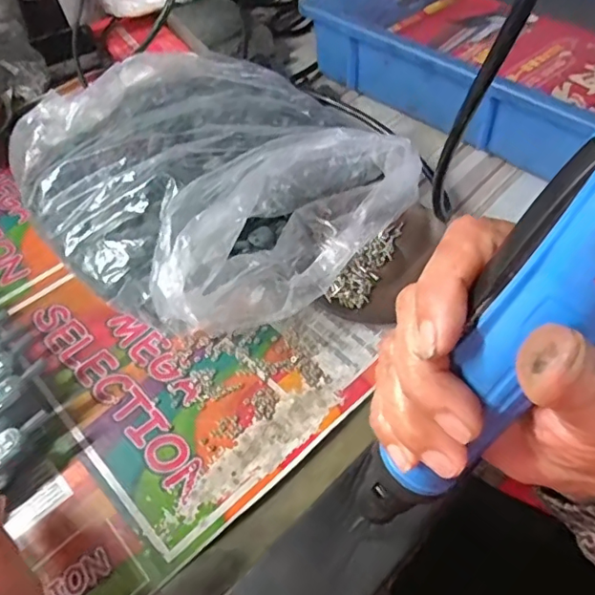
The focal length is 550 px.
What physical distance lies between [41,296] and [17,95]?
0.919 feet

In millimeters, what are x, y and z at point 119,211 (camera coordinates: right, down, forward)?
(-127, -62, 395)

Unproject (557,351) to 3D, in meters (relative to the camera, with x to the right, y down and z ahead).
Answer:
(0.060, 0.013, 0.126)

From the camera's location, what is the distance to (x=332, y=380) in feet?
1.137

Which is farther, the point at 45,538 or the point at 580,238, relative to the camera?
the point at 45,538

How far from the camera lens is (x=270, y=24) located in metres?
0.651

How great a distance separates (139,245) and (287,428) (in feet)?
0.535

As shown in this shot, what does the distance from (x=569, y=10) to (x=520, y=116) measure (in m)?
0.364

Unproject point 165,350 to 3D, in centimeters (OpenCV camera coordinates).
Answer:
(-8.8, 3.5, 36.8)

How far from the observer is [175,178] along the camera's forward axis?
1.287ft

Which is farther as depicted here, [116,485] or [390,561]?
[116,485]

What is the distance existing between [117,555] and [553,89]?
558 millimetres

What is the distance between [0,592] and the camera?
20.7cm

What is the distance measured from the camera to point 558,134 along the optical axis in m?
0.414

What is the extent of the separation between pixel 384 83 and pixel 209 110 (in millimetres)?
180

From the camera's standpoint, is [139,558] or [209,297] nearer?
[139,558]

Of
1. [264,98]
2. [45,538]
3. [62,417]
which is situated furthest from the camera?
[264,98]

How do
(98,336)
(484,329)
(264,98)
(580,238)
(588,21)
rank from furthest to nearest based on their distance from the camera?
(588,21)
(264,98)
(98,336)
(484,329)
(580,238)

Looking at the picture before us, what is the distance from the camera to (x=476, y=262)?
6.53 inches

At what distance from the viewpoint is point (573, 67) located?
568 mm

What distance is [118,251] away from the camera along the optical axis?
15.19 inches

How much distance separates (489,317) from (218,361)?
0.742 ft

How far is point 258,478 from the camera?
1.011ft
